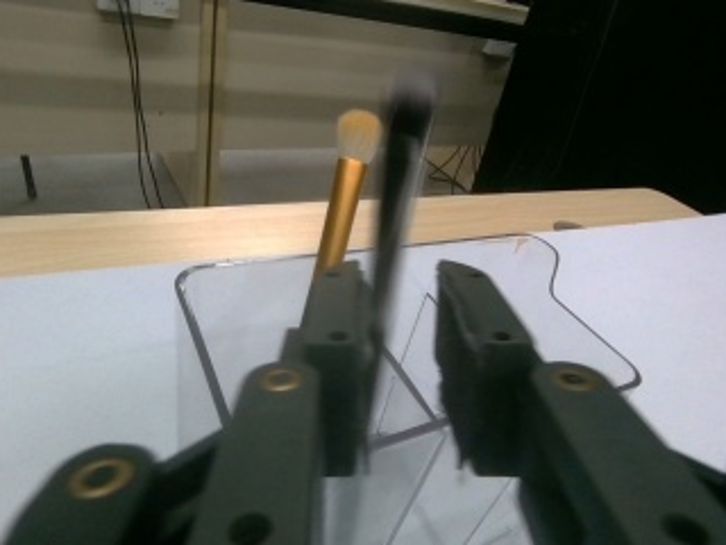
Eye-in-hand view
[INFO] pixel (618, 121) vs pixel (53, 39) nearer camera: pixel (53, 39)
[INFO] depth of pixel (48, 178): 5.0 feet
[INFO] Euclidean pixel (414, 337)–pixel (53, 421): 0.5 feet
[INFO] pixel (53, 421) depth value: 0.6 feet
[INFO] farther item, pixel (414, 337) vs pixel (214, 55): pixel (214, 55)
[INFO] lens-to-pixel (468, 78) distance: 5.9 feet
